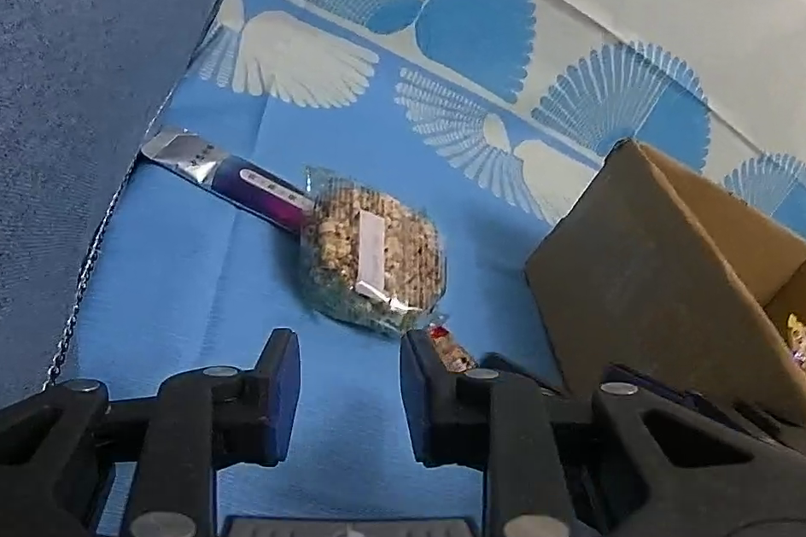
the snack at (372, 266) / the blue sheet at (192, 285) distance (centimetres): 9.2
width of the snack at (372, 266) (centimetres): 8.5
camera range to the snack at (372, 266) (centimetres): 32.6
